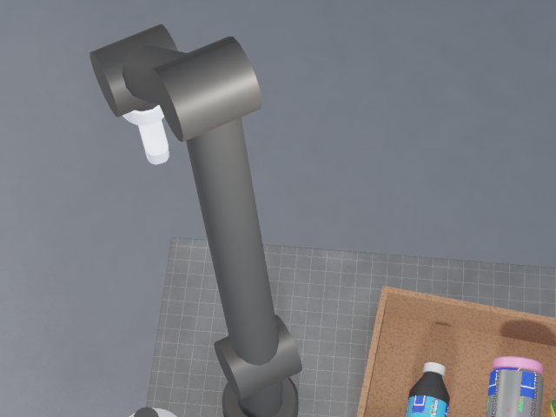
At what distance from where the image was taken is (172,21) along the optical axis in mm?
3034

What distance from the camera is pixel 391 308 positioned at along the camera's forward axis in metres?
1.988

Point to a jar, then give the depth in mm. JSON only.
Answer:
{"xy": [515, 387], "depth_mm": 1856}

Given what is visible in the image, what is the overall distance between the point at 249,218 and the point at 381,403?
1.686ft

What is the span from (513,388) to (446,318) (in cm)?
16.5

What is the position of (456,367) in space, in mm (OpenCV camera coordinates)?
(252, 223, 1967)

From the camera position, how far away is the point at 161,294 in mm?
2715

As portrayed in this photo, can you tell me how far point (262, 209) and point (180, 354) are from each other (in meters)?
0.853

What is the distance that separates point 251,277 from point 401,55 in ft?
4.817

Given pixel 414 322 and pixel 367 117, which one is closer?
pixel 414 322

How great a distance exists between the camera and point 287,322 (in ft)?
6.580

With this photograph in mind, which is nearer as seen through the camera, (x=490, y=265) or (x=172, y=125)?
(x=172, y=125)

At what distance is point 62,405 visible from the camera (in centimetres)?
260.5

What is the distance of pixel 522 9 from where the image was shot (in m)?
3.041

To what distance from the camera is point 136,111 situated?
5.442 ft

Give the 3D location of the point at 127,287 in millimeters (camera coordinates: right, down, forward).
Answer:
(-294, 153, 2723)

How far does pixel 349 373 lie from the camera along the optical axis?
196.7 cm

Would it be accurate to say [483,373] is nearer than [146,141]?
No
